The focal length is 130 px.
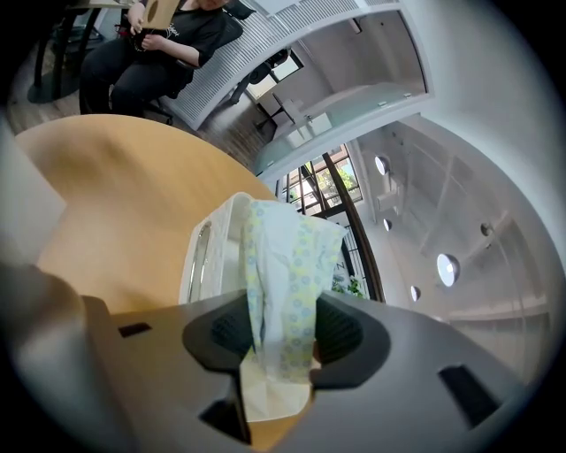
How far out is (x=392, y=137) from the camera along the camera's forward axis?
2605 millimetres

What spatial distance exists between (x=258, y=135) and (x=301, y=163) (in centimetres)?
160.2

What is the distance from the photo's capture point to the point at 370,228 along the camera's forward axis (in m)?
5.48

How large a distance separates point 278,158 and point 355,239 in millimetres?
1125

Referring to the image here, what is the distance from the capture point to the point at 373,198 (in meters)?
4.66

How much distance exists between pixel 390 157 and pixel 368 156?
27.42 inches

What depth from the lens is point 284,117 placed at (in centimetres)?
310.8

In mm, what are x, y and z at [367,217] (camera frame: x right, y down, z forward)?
(4060, -331, 5742)

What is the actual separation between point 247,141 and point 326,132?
1.34m

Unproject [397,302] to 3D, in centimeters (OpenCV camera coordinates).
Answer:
(410.1, 278.4, 346.5)

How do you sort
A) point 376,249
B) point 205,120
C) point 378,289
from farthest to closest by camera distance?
point 376,249, point 205,120, point 378,289

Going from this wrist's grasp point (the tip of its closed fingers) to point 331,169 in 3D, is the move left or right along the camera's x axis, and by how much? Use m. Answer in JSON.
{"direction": "right", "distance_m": 0.481}

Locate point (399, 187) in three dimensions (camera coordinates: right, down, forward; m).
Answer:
(3.057, -0.969, 2.767)

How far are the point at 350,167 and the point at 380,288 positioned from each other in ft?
17.09

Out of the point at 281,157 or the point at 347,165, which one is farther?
the point at 347,165

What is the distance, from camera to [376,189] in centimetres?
426.4

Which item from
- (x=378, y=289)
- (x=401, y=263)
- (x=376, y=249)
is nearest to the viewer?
(x=378, y=289)

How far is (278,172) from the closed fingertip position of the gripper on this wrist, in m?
1.44

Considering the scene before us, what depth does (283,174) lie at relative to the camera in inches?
55.81

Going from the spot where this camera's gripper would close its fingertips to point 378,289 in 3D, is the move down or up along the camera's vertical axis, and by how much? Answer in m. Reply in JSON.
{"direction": "down", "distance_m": 0.254}

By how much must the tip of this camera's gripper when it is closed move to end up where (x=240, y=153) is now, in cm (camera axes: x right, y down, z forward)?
(-54.7, -99.7, 151.3)

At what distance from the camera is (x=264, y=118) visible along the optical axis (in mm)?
3037

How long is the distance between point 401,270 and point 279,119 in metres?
6.60

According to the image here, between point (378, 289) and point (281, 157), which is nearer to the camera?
point (378, 289)

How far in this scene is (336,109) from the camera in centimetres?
122.4

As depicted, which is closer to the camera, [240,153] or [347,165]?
[240,153]

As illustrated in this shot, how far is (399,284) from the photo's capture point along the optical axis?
12.209 feet
